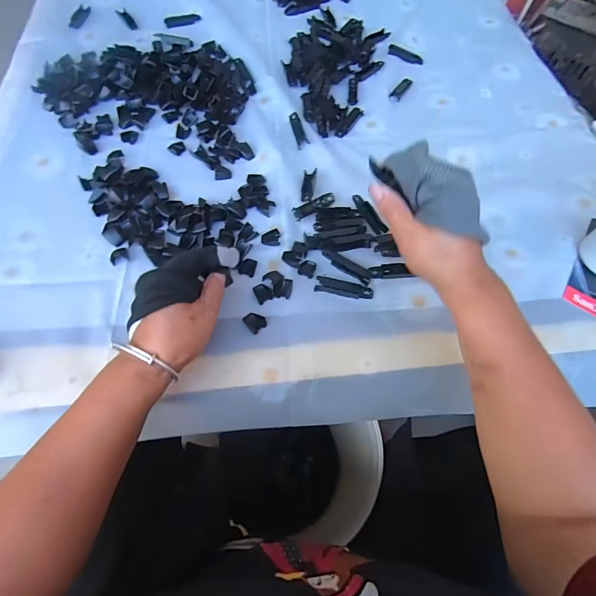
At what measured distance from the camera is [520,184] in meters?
0.51

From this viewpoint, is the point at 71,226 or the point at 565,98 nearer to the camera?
the point at 71,226

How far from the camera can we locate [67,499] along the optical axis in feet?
0.84

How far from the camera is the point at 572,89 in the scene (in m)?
0.77

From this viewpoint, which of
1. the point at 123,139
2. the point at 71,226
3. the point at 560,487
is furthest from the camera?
the point at 123,139

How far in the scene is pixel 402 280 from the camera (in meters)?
0.43

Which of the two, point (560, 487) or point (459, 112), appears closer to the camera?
point (560, 487)

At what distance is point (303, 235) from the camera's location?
453mm

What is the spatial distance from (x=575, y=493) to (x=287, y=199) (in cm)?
39.9

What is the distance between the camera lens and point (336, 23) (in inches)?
26.51

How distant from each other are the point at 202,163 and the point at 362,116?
0.25 m

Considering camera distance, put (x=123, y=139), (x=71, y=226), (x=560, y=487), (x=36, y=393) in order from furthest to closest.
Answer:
(x=123, y=139) → (x=71, y=226) → (x=36, y=393) → (x=560, y=487)

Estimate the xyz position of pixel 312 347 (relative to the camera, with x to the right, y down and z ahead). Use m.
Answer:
(0.015, 0.052, 0.390)

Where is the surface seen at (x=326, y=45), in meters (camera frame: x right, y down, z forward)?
(0.048, -0.429, 0.634)

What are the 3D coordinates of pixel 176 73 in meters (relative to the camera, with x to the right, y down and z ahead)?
(-0.179, -0.331, 0.550)

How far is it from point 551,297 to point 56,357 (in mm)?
534

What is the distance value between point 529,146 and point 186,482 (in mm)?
638

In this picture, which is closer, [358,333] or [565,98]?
[358,333]

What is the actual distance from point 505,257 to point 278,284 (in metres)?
0.27

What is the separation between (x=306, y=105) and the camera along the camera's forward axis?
56.1cm

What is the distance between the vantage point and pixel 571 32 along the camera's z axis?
70.7 cm

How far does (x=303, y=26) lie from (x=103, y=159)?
433 mm

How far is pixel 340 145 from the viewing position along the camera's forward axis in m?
0.53
